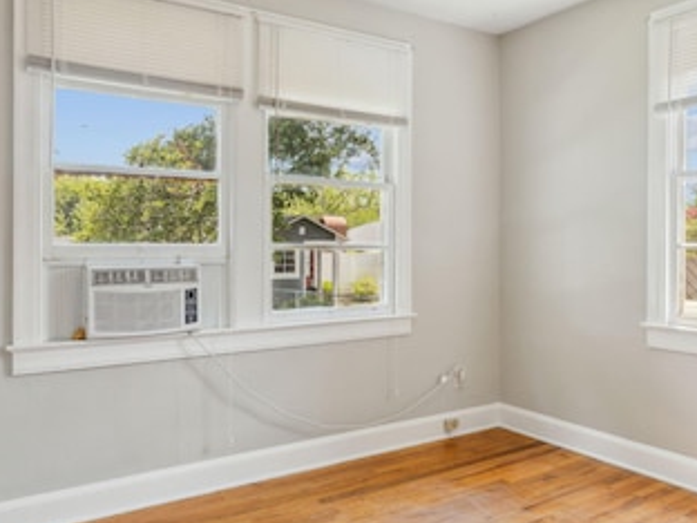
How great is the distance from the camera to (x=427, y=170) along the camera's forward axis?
4.00 m

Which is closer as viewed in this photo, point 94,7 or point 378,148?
point 94,7

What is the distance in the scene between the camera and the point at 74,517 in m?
2.89

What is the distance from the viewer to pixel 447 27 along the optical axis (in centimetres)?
409

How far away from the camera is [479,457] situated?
3.68 metres

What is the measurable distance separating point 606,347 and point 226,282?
7.31 feet

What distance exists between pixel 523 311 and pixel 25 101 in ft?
10.2

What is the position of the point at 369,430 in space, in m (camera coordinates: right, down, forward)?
(0.14, 1.03, 3.75)

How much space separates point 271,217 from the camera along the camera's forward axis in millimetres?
3462

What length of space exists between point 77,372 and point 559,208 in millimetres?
2894

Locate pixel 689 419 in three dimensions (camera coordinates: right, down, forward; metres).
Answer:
(1.80, 0.83, 3.14)

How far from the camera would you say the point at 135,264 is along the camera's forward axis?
3024 millimetres

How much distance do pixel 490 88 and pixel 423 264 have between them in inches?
53.3

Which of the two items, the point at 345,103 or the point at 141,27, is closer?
the point at 141,27

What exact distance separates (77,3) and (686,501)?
377 cm

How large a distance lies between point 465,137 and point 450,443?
2.03m

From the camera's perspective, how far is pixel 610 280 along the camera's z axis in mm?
3558

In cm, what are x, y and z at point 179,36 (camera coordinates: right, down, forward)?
(-83, -112, 317)

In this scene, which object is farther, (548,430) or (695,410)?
(548,430)

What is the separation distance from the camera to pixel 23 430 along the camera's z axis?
282 cm

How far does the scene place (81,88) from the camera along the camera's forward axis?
300 cm
